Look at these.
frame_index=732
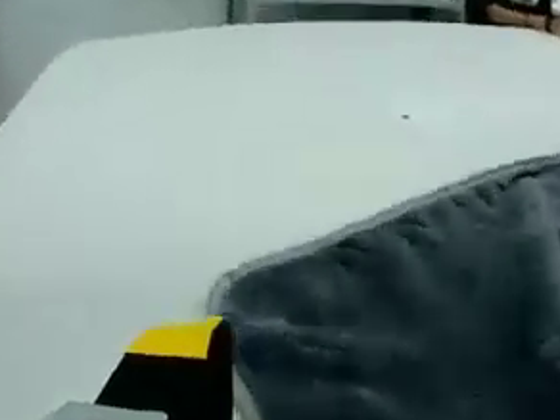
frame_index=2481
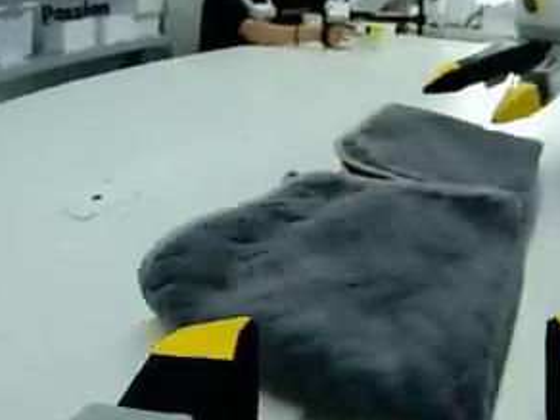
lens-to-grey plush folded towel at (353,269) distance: 0.212 metres.
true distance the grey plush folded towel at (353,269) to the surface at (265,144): 0.270 metres.
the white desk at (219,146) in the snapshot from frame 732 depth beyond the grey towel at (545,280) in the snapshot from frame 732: 0.189 metres.
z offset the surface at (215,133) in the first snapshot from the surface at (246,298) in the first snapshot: 0.192 metres.
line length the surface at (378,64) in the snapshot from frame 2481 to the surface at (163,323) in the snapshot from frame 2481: 0.932 metres.
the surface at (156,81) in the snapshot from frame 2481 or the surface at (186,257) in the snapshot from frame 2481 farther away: The surface at (156,81) in the snapshot from frame 2481.
